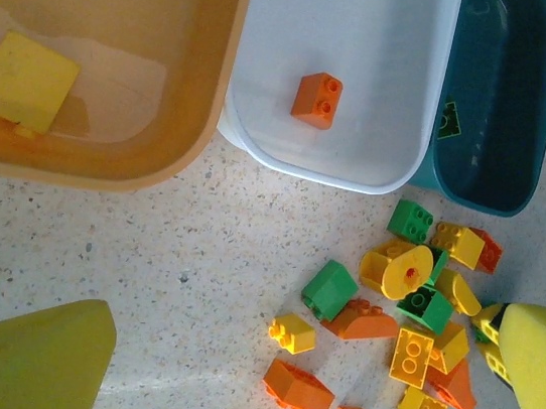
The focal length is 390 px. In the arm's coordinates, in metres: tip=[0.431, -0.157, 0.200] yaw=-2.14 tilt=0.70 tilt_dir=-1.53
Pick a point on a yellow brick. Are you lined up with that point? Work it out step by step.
Yellow brick: pixel (294, 334)
Spot straight below the gripper: (138, 209)
Offset right in the picture ≈ 0.098 m
Offset up in the picture ≈ -0.098 m
Picture right, in the arm's axes = (cos(yaw), sin(yaw)) = (cos(-2.14), sin(-2.14)) = (-0.539, -0.842)
Picture up, in the arm's axes = (-sin(yaw), cos(yaw)) = (0.842, -0.539)
Move = offset right · picture right + offset up · picture up = 0.098 · (-0.539, -0.842) + (-0.098) · (0.842, -0.539) = (-0.135, -0.030) m
New position = tip + move = (0.431, -0.157) + (-0.135, -0.030) = (0.296, -0.187) m
Distance to move = √((-0.135)² + (-0.030)²) = 0.138 m
Lined up (within 0.02 m)? 0.138 ≥ 0.02, so no
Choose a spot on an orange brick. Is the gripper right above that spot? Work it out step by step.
Orange brick: pixel (318, 90)
Spot straight below the gripper: (138, 209)
Offset right in the picture ≈ 0.115 m
Offset up in the picture ≈ 0.078 m
Picture right, in the arm's axes = (cos(yaw), sin(yaw)) = (cos(-2.14), sin(-2.14)) = (-0.539, -0.842)
Picture up, in the arm's axes = (-sin(yaw), cos(yaw)) = (0.842, -0.539)
Move = offset right · picture right + offset up · picture up = 0.115 · (-0.539, -0.842) + 0.078 · (0.842, -0.539) = (0.004, -0.139) m
New position = tip + move = (0.431, -0.157) + (0.004, -0.139) = (0.435, -0.296) m
Distance to move = √(0.004² + (-0.139)²) = 0.139 m
Lined up (within 0.02 m)? 0.139 ≥ 0.02, so no
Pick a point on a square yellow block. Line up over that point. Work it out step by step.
Square yellow block: pixel (25, 83)
Spot straight below the gripper: (138, 209)
Offset right in the picture ≈ -0.055 m
Offset up in the picture ≈ 0.069 m
Picture right, in the arm's axes = (cos(yaw), sin(yaw)) = (cos(-2.14), sin(-2.14)) = (-0.539, -0.842)
Picture up, in the arm's axes = (-sin(yaw), cos(yaw)) = (0.842, -0.539)
Move = offset right · picture right + offset up · picture up = -0.055 · (-0.539, -0.842) + 0.069 · (0.842, -0.539) = (0.088, 0.009) m
New position = tip + move = (0.431, -0.157) + (0.088, 0.009) = (0.519, -0.148) m
Distance to move = √(0.088² + 0.009²) = 0.088 m
Lined up to begin with (within 0.02 m)? 0.088 ≥ 0.02, so no
